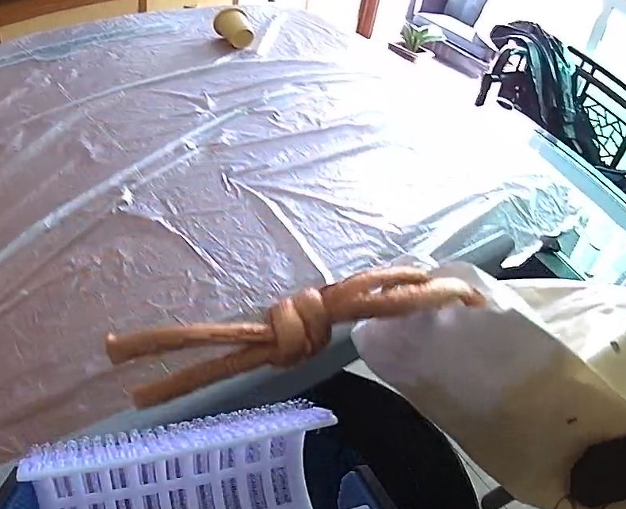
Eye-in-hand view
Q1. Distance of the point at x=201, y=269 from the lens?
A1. The depth is 21.1 centimetres.

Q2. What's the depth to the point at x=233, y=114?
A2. The camera is 32.0 centimetres from the point at x=233, y=114.

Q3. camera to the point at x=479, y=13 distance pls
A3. Roughly 286.7 centimetres.

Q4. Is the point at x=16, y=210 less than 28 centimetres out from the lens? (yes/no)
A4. yes

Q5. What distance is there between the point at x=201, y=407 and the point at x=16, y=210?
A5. They're about 14.9 centimetres apart.

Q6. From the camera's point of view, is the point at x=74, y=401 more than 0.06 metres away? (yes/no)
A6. yes

